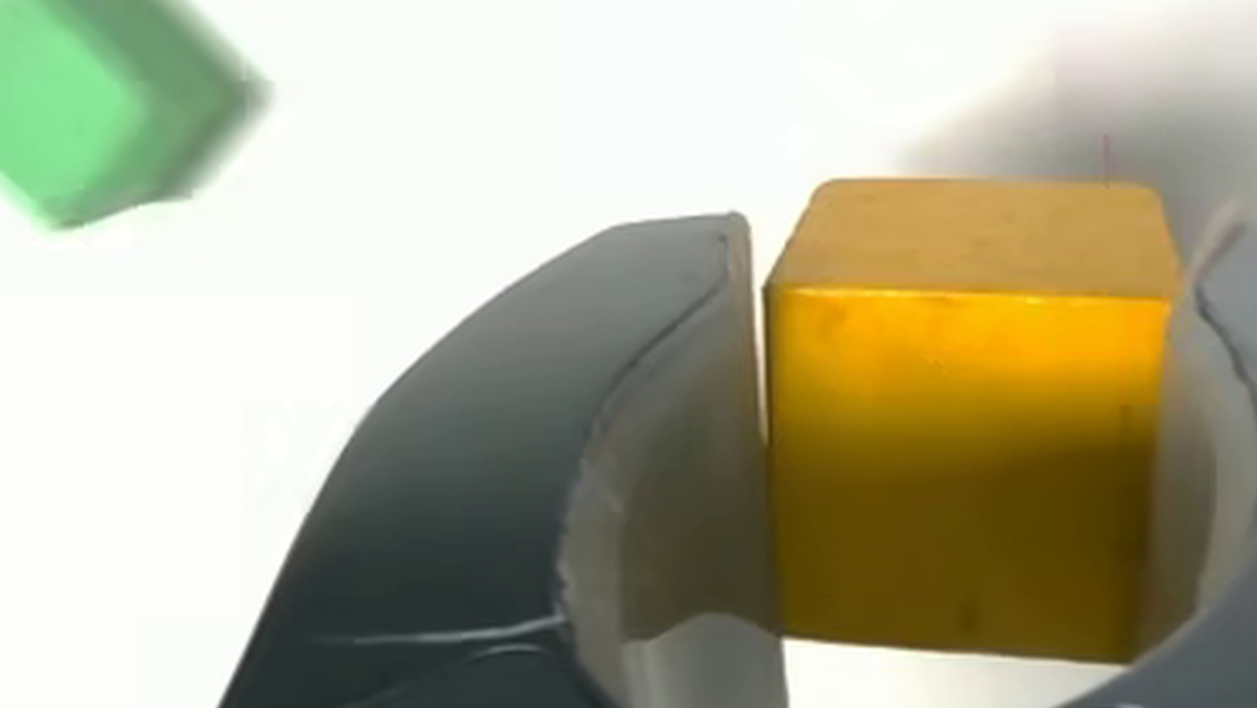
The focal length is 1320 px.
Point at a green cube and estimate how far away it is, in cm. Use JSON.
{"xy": [85, 89], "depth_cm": 27.1}
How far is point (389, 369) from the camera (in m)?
0.323
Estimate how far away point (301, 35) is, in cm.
30.0
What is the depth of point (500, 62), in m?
0.296
